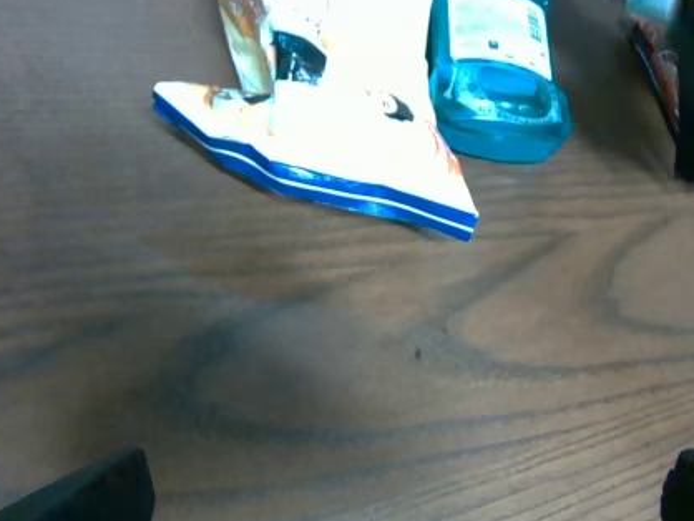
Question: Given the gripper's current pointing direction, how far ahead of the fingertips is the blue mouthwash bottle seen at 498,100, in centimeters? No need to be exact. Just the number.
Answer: 21

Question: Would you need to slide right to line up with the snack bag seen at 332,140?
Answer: no

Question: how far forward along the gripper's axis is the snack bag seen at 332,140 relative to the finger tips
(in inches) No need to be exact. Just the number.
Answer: 6

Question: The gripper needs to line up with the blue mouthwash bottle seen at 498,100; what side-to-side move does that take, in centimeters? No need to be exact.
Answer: right 5

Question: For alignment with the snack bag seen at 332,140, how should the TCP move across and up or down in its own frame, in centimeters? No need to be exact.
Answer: left 3, up 3

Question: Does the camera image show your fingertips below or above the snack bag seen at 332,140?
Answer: below

